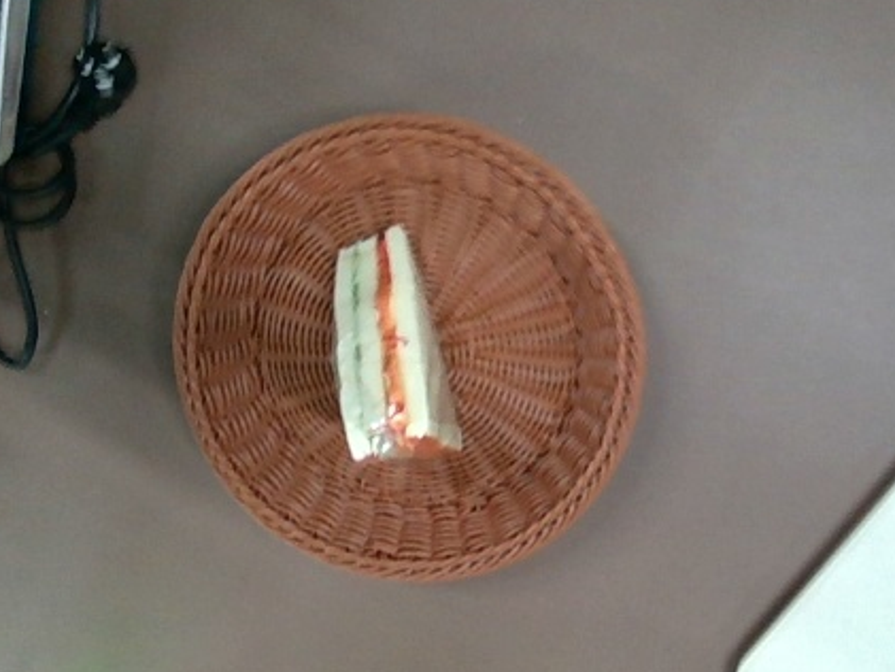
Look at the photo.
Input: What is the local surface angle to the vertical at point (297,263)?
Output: 85°
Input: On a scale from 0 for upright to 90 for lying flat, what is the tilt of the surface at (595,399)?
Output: 28°
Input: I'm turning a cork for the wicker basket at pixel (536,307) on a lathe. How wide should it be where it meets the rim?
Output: 10.8 in
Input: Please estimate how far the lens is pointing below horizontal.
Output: 78°
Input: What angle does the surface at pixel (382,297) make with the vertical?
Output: 46°
